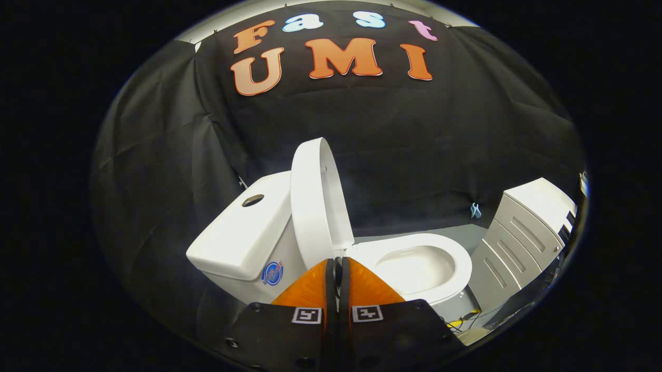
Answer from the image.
distance from camera to the surface at (454, 238): 102.5 centimetres.
camera-to-white tank seen at (243, 233) distance: 22.6 centimetres.
depth at the grey floor seen at (459, 235): 103.1 centimetres.
est. distance the grey floor seen at (459, 235) to the surface at (373, 138): 108.6 centimetres.
camera depth of the surface at (356, 76): 74.2 centimetres.
